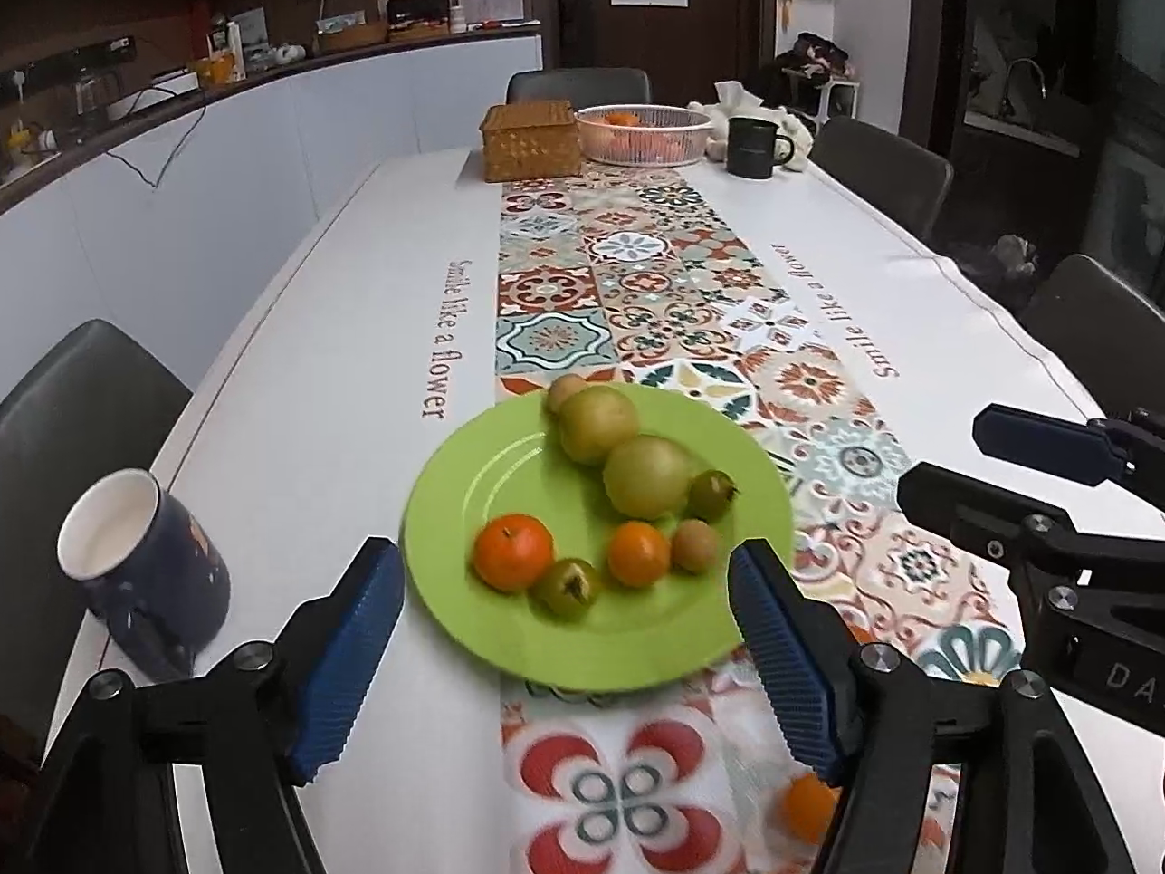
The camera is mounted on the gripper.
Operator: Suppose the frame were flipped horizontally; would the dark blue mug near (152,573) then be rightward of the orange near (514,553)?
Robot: Yes.
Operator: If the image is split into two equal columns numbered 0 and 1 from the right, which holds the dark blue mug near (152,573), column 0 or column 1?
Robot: Column 1.
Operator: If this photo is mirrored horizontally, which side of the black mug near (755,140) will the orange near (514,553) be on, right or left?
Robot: Right.
